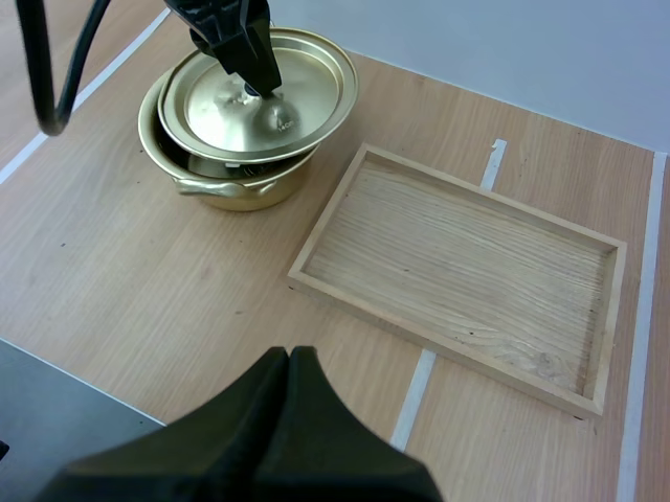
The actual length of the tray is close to 26.0 cm.
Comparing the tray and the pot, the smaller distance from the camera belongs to the pot.
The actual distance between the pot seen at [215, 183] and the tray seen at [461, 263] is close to 22.0 cm.
